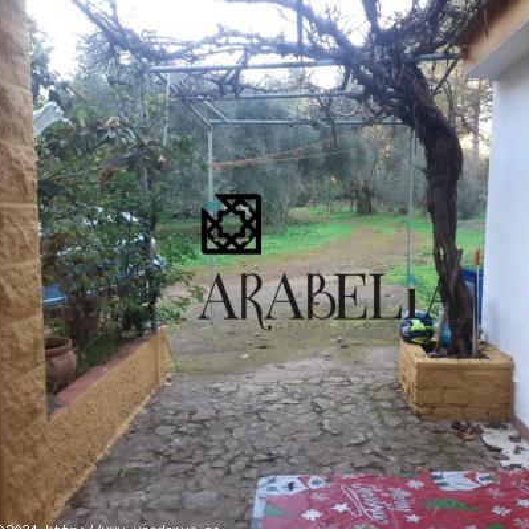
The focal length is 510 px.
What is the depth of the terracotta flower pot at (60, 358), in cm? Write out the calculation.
Edges: (60, 336), (62, 385)
Physical span ≈ 29.3 cm
Span in pixels = √((62 − 60)² + (385 − 336)²) = 49 px
Distance from the camera = focal length × physical span / span in pixels = 510 × 29.3 / 49 = 305.0 cm
